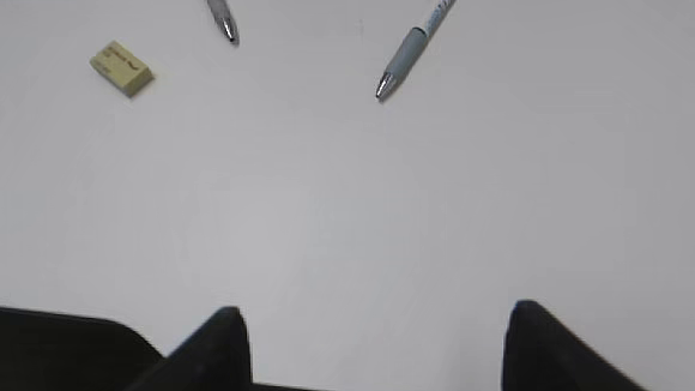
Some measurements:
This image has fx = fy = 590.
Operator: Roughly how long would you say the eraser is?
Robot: Roughly 3.4cm.
